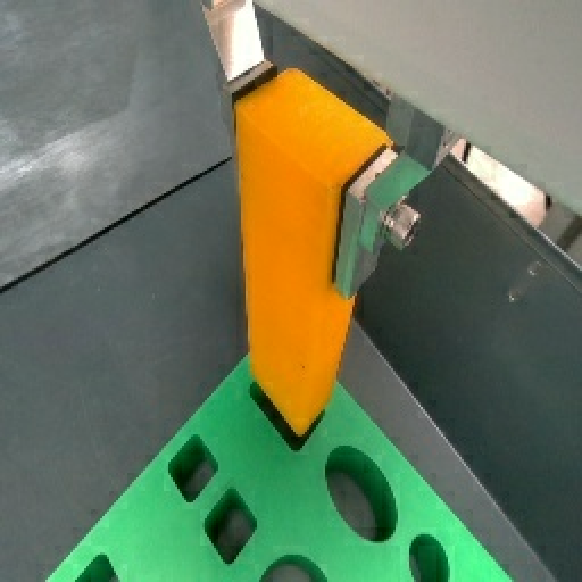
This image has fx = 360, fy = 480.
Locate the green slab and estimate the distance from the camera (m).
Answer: (273, 489), 0.24 metres
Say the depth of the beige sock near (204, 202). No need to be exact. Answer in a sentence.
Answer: I can't see the beige sock here.
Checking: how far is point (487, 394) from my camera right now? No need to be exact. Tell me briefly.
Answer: 0.28 metres.
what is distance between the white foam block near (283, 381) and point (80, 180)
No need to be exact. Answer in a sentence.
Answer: I don't see the white foam block anywhere in the frame.
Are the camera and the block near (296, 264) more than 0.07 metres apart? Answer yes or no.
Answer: yes
